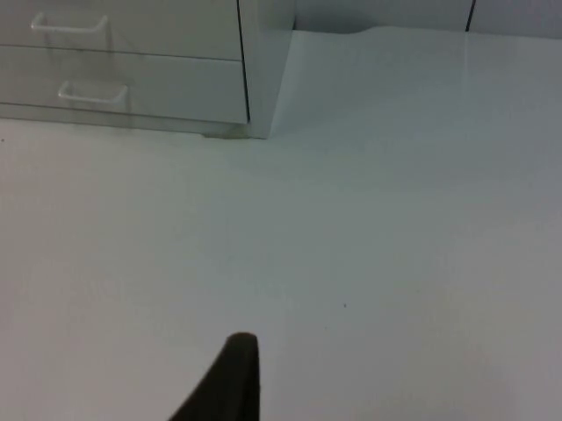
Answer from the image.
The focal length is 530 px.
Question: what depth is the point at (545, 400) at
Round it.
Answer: Roughly 39 cm.

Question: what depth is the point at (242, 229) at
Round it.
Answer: Roughly 50 cm.

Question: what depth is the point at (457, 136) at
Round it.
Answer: Roughly 57 cm.

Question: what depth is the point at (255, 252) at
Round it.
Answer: Roughly 49 cm.

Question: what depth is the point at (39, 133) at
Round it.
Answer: Roughly 60 cm.

